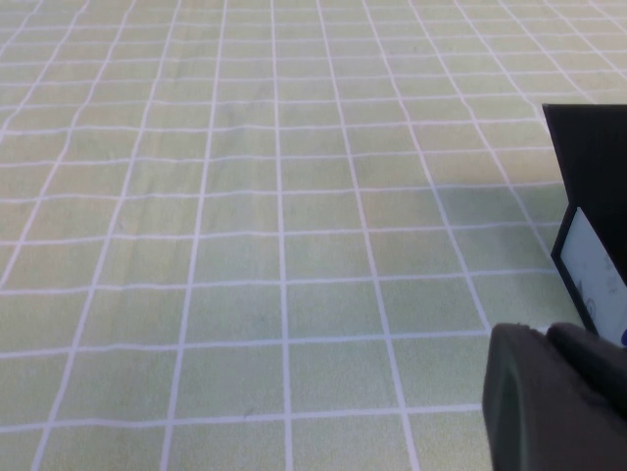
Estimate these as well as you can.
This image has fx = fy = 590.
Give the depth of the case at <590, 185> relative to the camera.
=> 28.7 centimeters
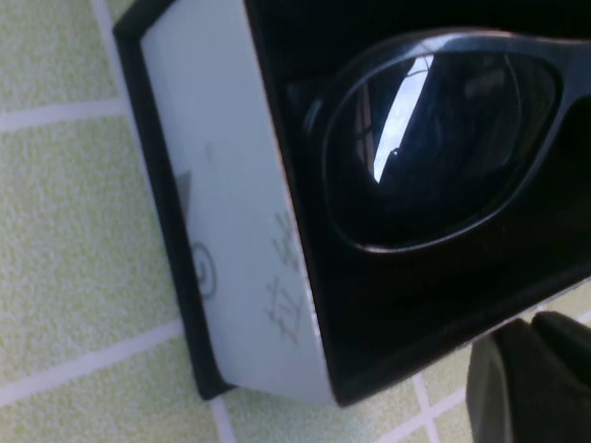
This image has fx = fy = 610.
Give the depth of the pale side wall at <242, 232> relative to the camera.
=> 9.7 centimeters
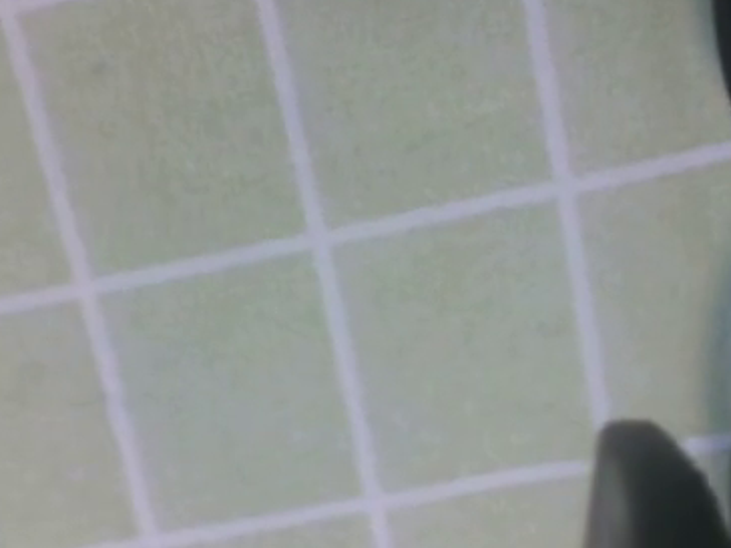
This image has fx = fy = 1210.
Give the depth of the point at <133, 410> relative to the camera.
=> 20.4 centimeters
